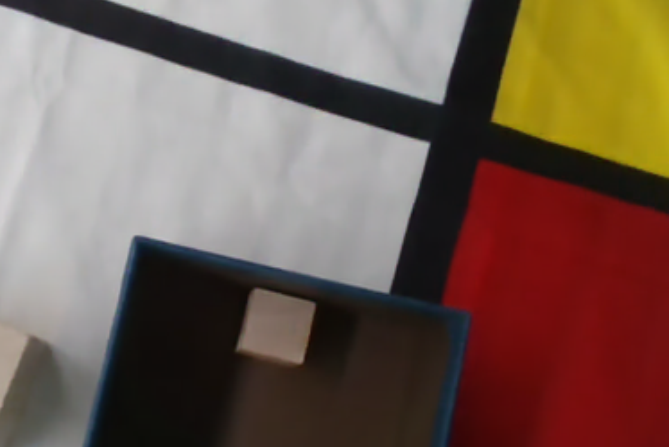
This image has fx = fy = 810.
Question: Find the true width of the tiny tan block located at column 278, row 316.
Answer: 3.1 cm

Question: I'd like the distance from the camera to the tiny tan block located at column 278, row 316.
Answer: 37.2 cm

